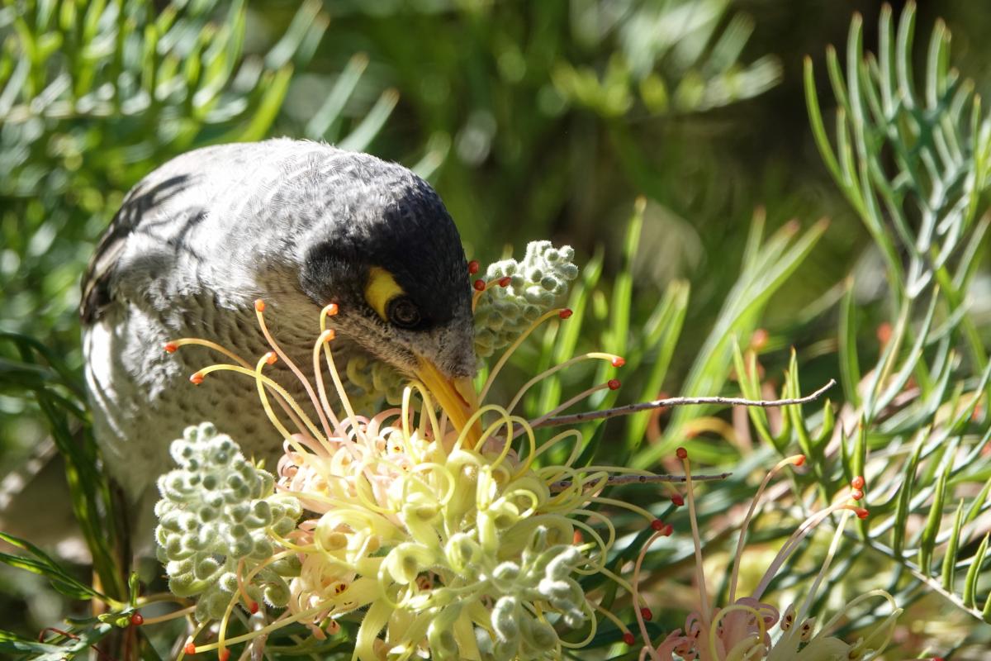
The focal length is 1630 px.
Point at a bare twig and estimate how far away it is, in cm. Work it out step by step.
Location: (678, 402)
Edge pixels: (535, 423), (836, 382)
Apparent size = √((836 − 535)² + (423 − 382)²) = 304 px
Physical size ≈ 6.4 cm
Distance from the camera = focal length × physical size / apparent size = 1630 × 6.4 / 304 = 34.3 cm
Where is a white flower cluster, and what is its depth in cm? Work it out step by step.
Location: (222, 525)
Edge pixels: (196, 426), (252, 599)
Apparent size = √((252 − 196)² + (599 − 426)²) = 182 px
Physical size ≈ 3.4 cm
Distance from the camera = focal length × physical size / apparent size = 1630 × 3.4 / 182 = 30.5 cm
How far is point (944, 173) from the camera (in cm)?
44.9
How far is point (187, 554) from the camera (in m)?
0.307
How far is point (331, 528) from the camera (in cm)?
33.0
